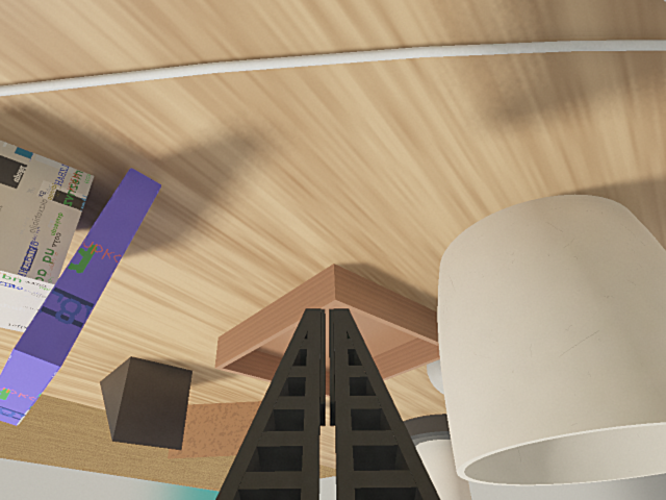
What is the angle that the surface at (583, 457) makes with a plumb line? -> 0 deg
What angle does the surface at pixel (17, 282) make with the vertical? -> 90 deg
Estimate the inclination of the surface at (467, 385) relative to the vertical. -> 1 deg
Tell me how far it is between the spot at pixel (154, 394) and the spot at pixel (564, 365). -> 27.5 cm
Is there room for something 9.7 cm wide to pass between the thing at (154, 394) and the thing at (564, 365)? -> yep
